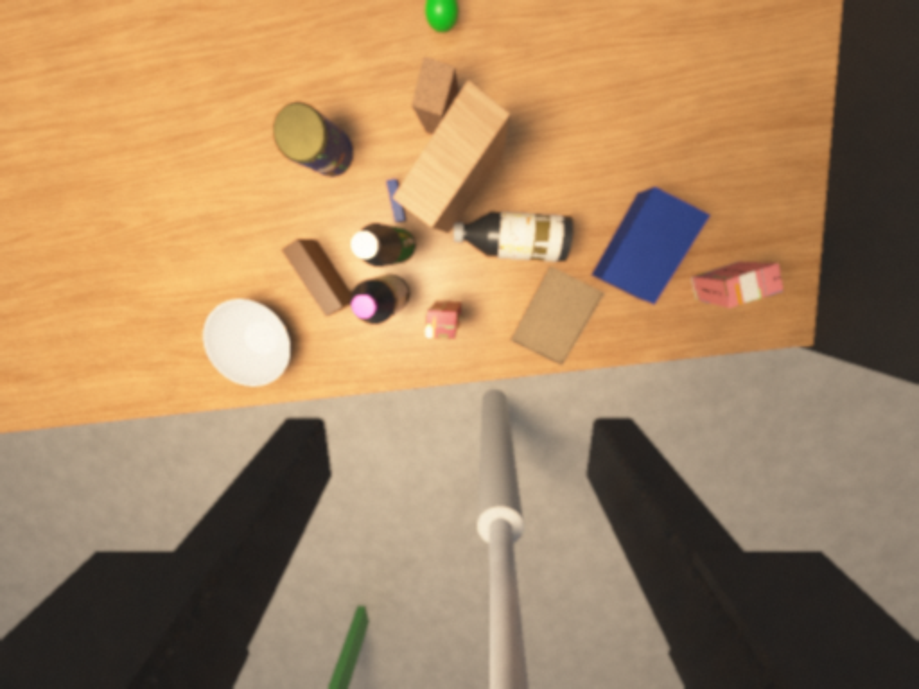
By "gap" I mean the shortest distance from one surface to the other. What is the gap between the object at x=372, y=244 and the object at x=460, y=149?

roughly 4 cm

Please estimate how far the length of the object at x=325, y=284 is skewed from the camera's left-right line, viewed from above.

roughly 59°

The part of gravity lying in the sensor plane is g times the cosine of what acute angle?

roughly 75°

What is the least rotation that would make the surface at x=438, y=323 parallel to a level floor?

roughly 0°

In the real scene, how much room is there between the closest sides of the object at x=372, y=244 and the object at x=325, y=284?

roughly 8 cm

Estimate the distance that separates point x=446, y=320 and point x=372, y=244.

roughly 15 cm

